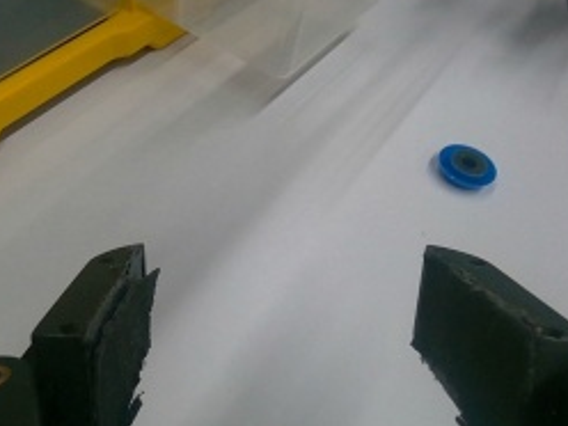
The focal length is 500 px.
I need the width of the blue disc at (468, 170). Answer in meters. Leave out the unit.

0.028

